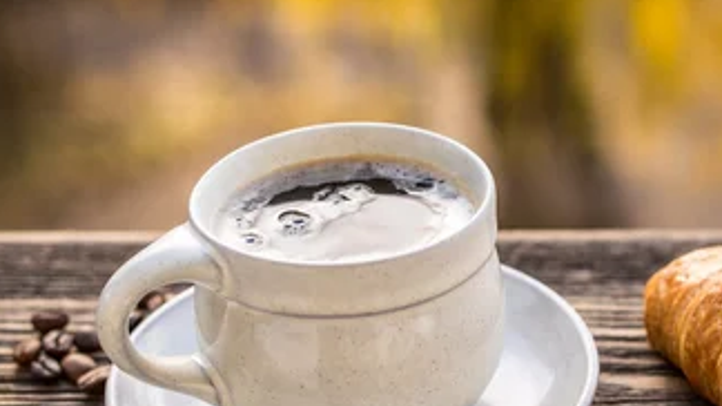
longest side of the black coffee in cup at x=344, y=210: 70 millimetres
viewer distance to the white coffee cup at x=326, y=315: 538 millimetres
